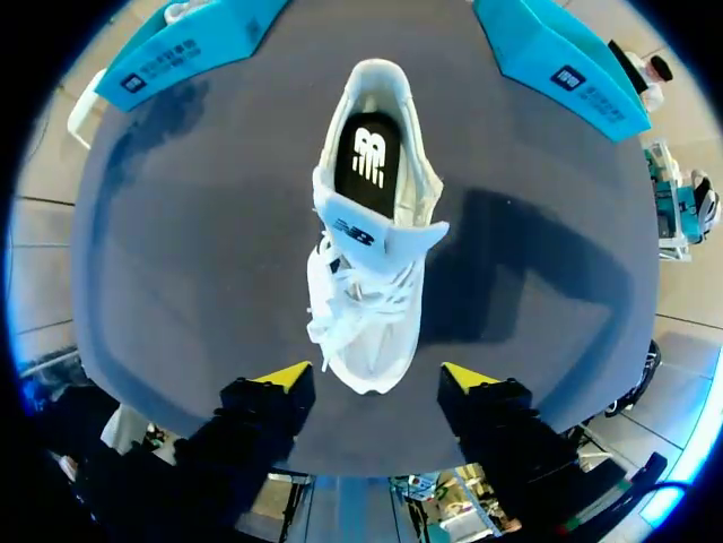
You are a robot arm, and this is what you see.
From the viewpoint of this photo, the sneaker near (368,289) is 16.4 cm away.
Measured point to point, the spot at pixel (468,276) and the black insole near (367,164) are 16.3 cm apart.
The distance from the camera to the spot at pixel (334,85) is 23.0 cm.
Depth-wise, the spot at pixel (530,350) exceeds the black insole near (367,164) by 7.2 cm.
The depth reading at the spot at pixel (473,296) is 26.1 cm.
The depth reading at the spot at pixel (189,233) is 22.8 cm.
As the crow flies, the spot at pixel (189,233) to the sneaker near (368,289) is 25.0 cm.
